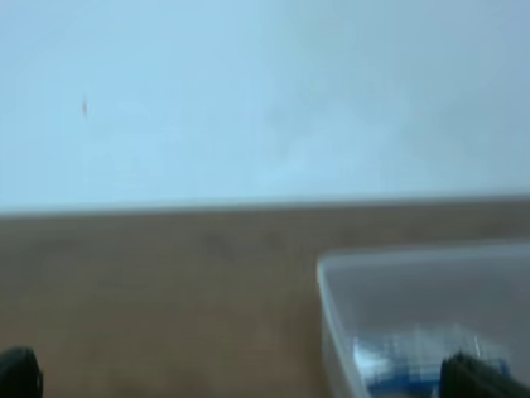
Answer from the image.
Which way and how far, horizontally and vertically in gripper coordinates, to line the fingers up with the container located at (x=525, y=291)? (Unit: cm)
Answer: 26.5 centimetres right / 14.8 centimetres down
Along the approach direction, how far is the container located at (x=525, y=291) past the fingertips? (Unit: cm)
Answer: 24.4 centimetres
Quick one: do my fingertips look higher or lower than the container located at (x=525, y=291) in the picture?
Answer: lower
